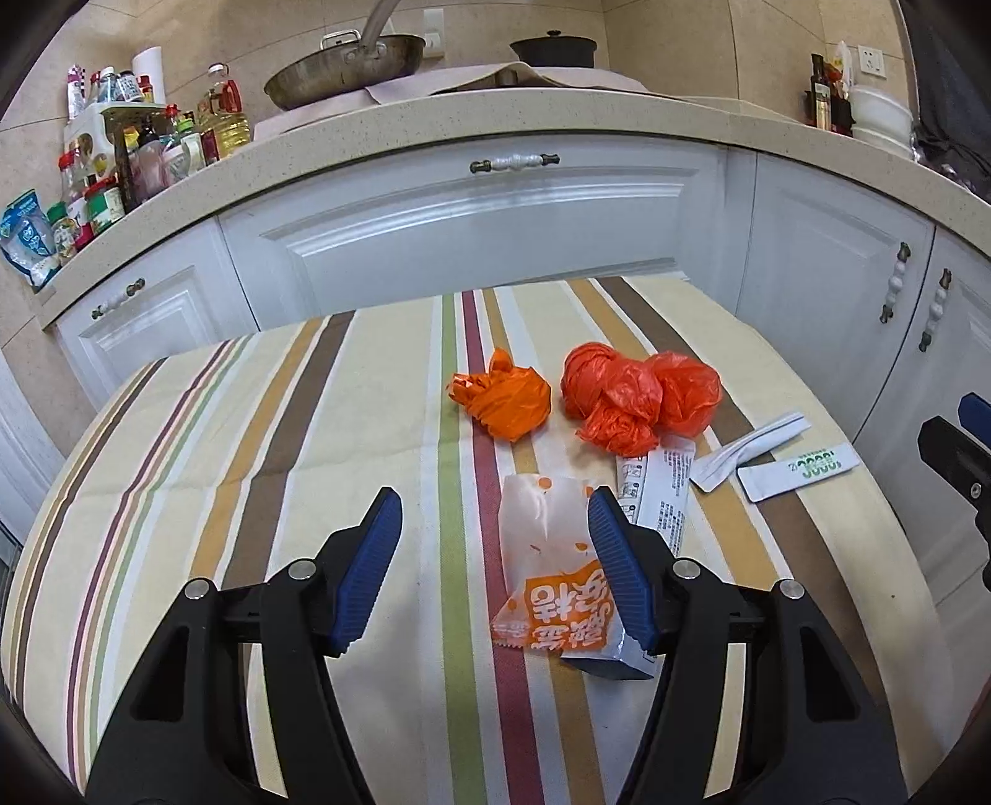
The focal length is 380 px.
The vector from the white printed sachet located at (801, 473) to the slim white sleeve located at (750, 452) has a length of 3.5 cm.
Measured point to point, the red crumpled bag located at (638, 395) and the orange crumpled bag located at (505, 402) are 6.8 cm apart.
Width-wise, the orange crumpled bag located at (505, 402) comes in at 4.4 cm.
